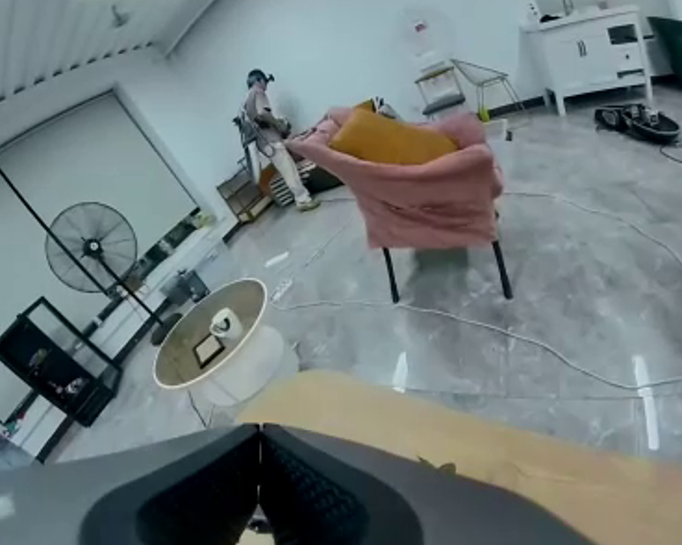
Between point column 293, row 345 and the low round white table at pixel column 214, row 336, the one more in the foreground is the low round white table at pixel column 214, row 336.
